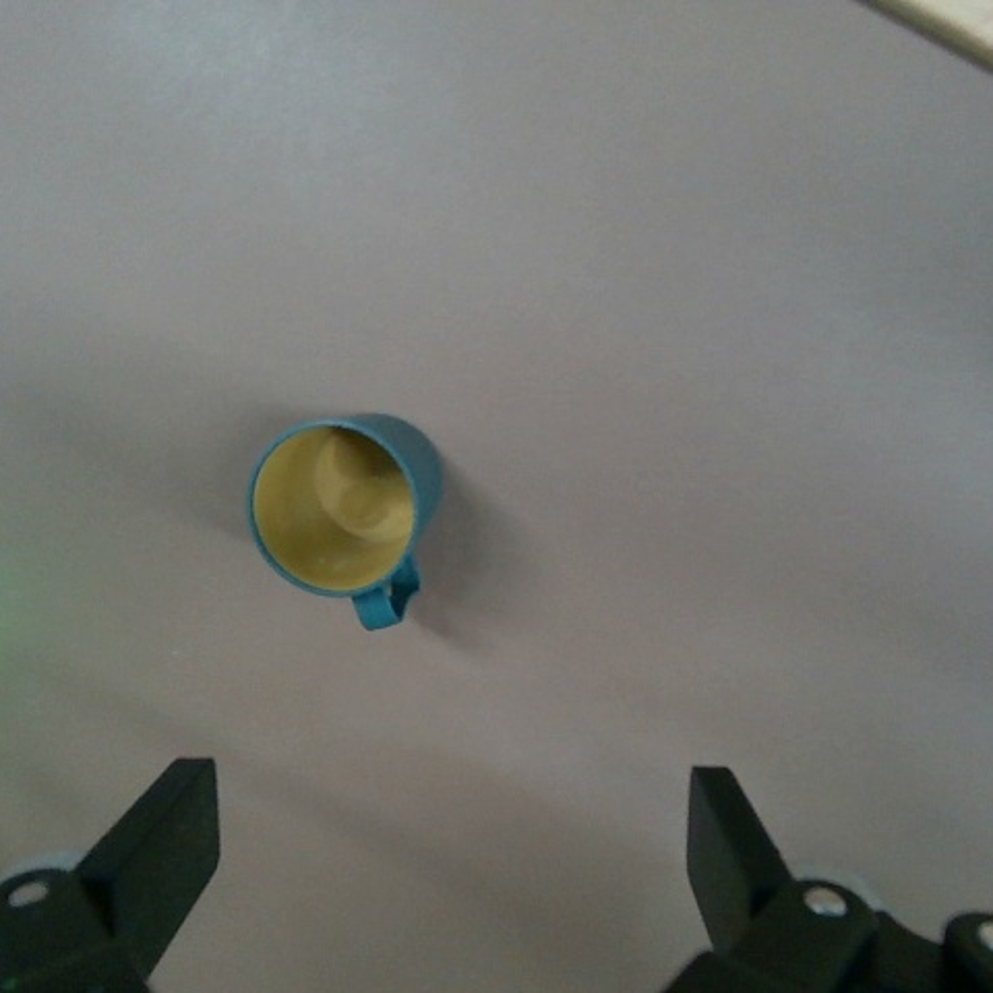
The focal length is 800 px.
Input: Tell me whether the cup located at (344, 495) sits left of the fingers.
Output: Yes.
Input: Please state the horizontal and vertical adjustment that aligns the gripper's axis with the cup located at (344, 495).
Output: You'd move 83 millimeters left and 42 millimeters up.
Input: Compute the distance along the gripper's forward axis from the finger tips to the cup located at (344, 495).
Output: Close to 304 millimeters.
